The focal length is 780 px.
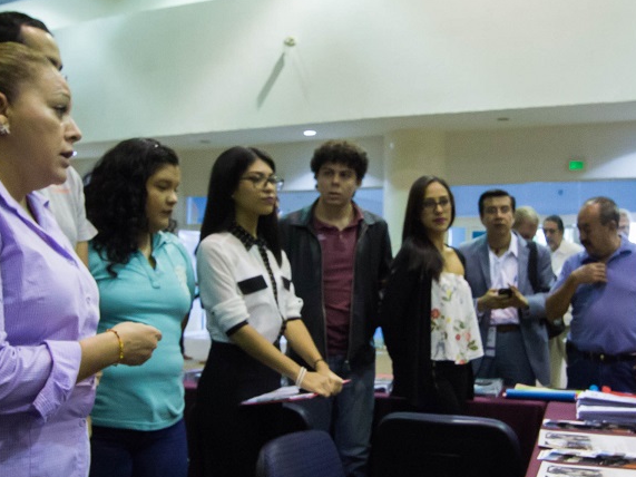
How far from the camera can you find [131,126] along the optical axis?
7.48m

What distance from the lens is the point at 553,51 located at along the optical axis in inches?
214

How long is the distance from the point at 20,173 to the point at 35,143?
0.21ft

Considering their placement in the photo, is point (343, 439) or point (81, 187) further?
point (343, 439)

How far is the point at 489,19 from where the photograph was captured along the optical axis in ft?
18.5

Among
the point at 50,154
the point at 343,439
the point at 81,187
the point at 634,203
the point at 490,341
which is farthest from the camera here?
the point at 634,203

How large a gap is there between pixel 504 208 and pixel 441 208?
1.30 metres

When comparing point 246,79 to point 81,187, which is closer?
point 81,187

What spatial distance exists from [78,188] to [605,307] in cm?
231

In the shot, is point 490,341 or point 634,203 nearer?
point 490,341

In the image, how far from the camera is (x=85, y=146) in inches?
321

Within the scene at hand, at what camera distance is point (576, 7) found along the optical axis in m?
5.36

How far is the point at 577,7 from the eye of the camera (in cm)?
536

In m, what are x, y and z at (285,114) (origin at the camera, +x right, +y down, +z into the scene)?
(-0.25, -1.05, 6.56)

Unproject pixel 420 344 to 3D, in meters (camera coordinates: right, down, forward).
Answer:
(0.38, 0.39, 2.87)

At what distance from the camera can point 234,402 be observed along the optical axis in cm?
245

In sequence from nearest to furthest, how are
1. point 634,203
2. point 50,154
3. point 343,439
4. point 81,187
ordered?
1. point 50,154
2. point 81,187
3. point 343,439
4. point 634,203

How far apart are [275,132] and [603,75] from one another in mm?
2933

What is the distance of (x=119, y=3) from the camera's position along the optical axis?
7818mm

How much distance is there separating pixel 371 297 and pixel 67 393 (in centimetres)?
185

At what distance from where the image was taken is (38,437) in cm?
133

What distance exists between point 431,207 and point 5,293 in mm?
1906

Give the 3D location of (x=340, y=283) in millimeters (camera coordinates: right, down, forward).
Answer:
(95, 170, 3040)
